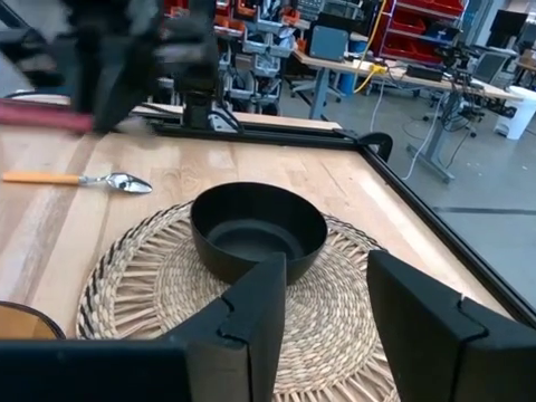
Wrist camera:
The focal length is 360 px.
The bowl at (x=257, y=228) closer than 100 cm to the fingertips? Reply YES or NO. YES
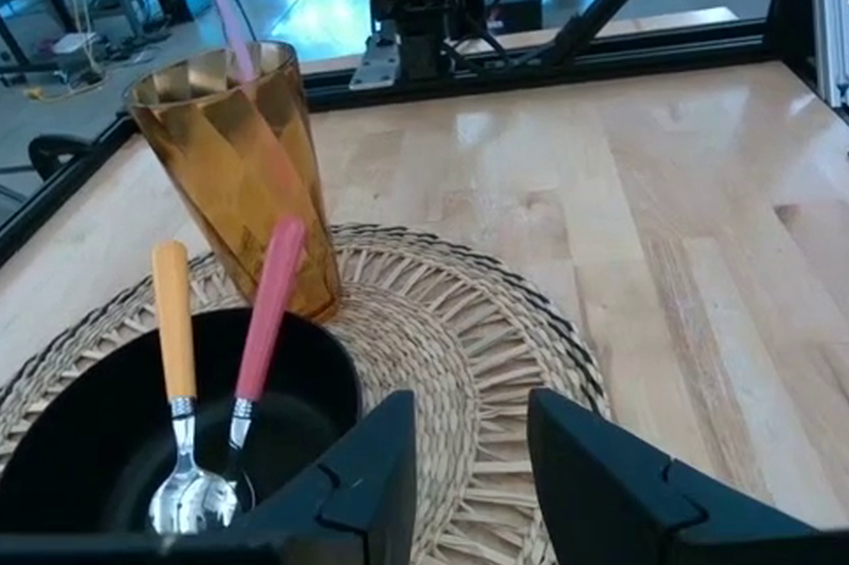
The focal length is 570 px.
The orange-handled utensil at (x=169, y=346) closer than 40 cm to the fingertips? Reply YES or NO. YES
